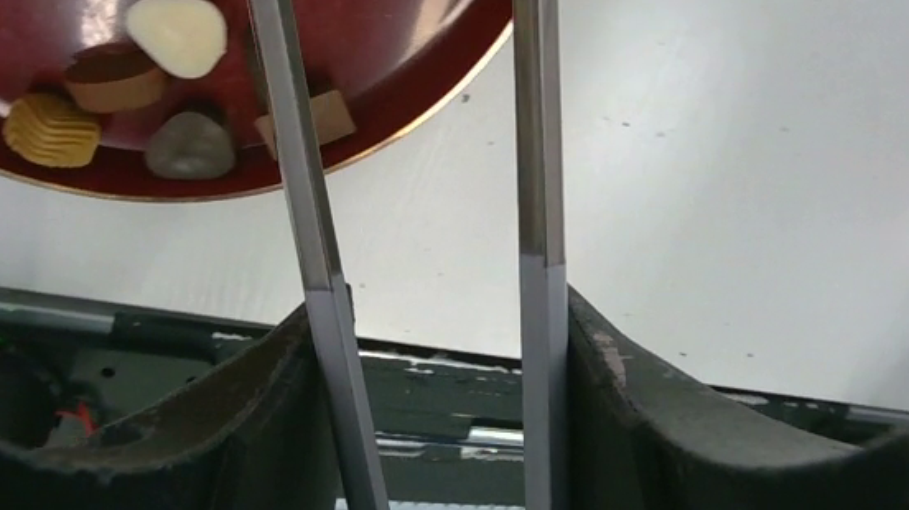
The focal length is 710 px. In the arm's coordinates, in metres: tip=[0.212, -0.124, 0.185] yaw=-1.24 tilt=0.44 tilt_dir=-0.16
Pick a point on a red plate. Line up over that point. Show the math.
Red plate: at (402, 27)
Spot straight below the gripper: (359, 55)
Offset right in the image ≈ 0.018 m
Offset up in the image ≈ 0.011 m
Image right, in the arm's axes = (cos(yaw), sin(yaw)) = (cos(-1.24), sin(-1.24)) = (0.325, -0.946)
Image up, in the arm's axes = (-sin(yaw), cos(yaw)) = (0.946, 0.325)
Move = offset right × image right + offset up × image up = 0.018 × (0.325, -0.946) + 0.011 × (0.946, 0.325) = (0.016, -0.013) m
Target = tip + move = (0.212, -0.124) + (0.016, -0.013) = (0.228, -0.137) m
Length of the move = √(0.016² + (-0.013)²) = 0.021 m
Lined up already (within 0.02 m)? 0.021 ≥ 0.02, so no
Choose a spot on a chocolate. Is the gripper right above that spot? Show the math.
Chocolate: at (190, 152)
Spot straight below the gripper: (359, 55)
Offset right in the image ≈ -0.070 m
Offset up in the image ≈ -0.030 m
Image right, in the arm's axes = (cos(yaw), sin(yaw)) = (cos(-1.24), sin(-1.24)) = (0.325, -0.946)
Image up, in the arm's axes = (-sin(yaw), cos(yaw)) = (0.946, 0.325)
Move = offset right × image right + offset up × image up = -0.070 × (0.325, -0.946) + (-0.030) × (0.946, 0.325) = (-0.051, 0.056) m
Target = tip + move = (0.212, -0.124) + (-0.051, 0.056) = (0.161, -0.068) m
Length of the move = √((-0.051)² + 0.056²) = 0.076 m
Lined up (within 0.02 m)? 0.076 ≥ 0.02, so no
